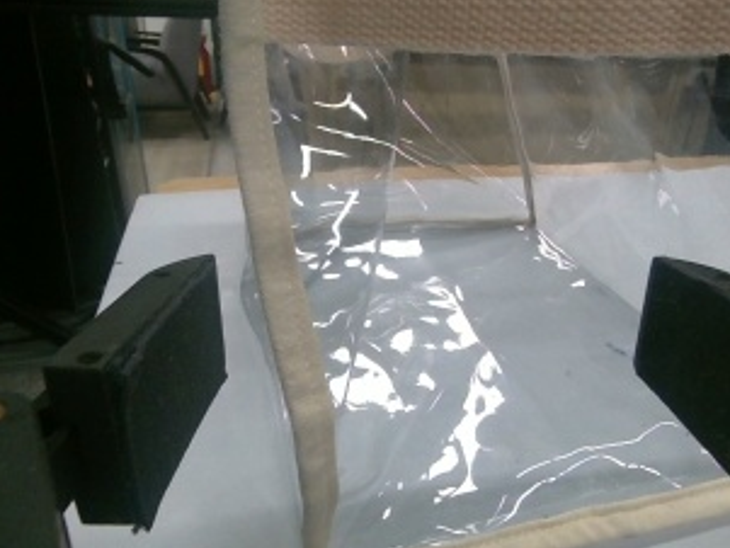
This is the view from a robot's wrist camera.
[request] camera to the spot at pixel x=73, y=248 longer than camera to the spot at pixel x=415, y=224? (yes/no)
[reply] Yes.
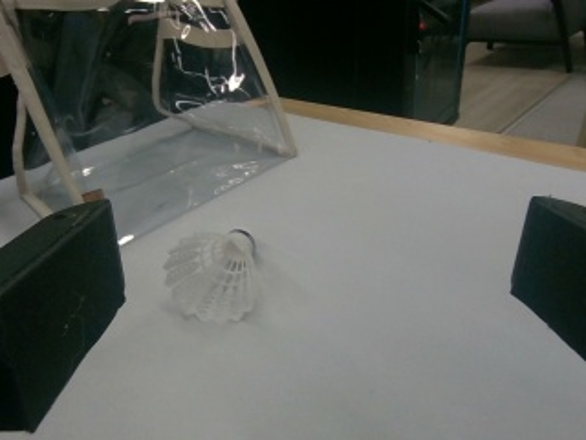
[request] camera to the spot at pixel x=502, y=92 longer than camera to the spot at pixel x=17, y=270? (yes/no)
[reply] Yes.
